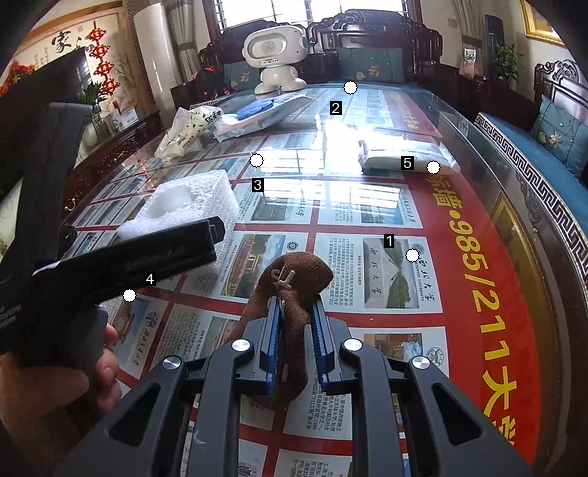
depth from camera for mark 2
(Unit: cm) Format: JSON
{"result_cm": 69.3}
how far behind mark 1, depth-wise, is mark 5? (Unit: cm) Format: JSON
{"result_cm": 5.7}
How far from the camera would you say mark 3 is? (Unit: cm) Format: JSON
{"result_cm": 30.3}
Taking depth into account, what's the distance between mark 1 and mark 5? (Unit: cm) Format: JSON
{"result_cm": 13.6}
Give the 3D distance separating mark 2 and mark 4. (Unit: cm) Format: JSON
{"result_cm": 92.3}
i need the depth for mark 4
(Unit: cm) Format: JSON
{"result_cm": 17.1}
